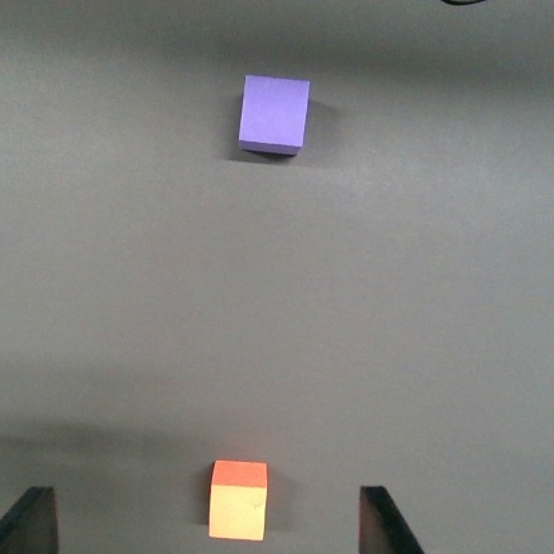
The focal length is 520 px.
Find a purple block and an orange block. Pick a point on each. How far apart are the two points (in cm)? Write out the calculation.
Purple block: at (274, 114), depth ≈ 48.8 cm
Orange block: at (238, 501), depth ≈ 55.7 cm
Difference in the image plane ≈ 39.2 cm
Depth difference = 55.7 - 48.8 = 6.9 cm
Distance = √(difference in the image plane² + depth difference²) = √(39.2² + 6.9²) = 39.8 cm
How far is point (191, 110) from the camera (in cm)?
54.4
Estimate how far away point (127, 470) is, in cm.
62.1
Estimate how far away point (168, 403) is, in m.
0.603
